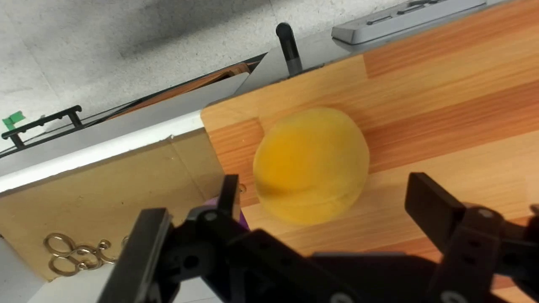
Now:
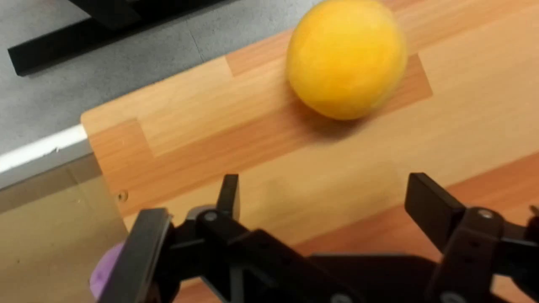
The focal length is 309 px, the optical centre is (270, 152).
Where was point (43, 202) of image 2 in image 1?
[139, 156]
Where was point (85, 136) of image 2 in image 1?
[202, 126]
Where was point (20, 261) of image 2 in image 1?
[124, 203]
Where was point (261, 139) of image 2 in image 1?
[385, 148]
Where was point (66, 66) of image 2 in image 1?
out of view
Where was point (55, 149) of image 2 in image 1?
[170, 136]
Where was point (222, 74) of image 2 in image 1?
[354, 78]
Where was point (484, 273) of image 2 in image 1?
on the gripper
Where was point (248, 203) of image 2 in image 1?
[360, 204]
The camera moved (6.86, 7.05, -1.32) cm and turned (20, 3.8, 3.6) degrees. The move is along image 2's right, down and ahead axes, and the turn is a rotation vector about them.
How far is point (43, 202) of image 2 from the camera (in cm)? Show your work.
In image 1: (139, 156)
Lens distortion: small
With the camera's turn undone = (139, 156) rotated by (-20, -3.8, -3.6) degrees = (107, 281)
Parallax in y = 281 - 202 = 79 px
Pixels from centre = 281 - 152 = 129 px
Depth = (focal length * move down - pixels from centre * move ahead) / parallax = (309 * 7.05 - 129 * (-1.32)) / 79 = (2178.45 - (-170.28)) / 79 = 2348.73 / 79 = 29.7 cm
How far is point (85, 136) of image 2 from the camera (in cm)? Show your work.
In image 1: (202, 126)
Lens distortion: small
With the camera's turn undone = (202, 126) rotated by (-20, -3.8, -3.6) degrees = (179, 242)
Parallax in y = 242 - 136 = 106 px
Pixels from centre = 242 - 152 = 90 px
Depth = (focal length * move down - pixels from centre * move ahead) / parallax = (309 * 7.05 - 90 * (-1.32)) / 106 = (2178.45 - (-118.8)) / 106 = 2297.25 / 106 = 21.7 cm
